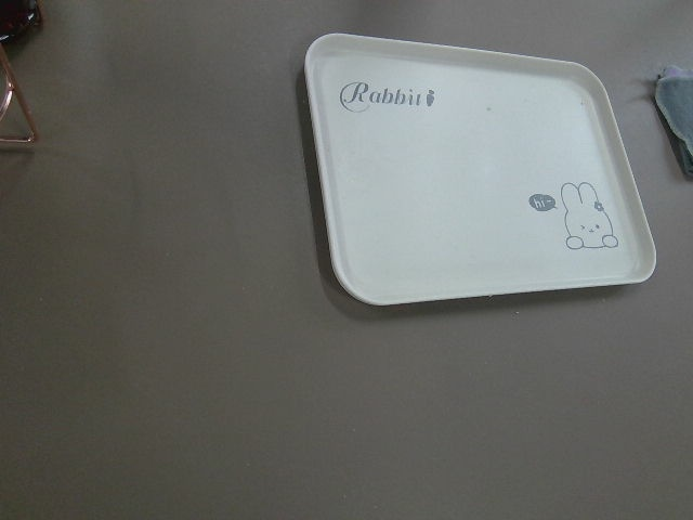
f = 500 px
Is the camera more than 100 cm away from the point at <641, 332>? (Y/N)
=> N
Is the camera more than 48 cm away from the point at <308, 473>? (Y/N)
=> N
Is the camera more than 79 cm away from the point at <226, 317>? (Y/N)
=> N
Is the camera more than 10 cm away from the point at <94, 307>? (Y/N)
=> Y
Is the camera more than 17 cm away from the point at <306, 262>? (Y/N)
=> Y
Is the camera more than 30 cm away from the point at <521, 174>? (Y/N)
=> Y
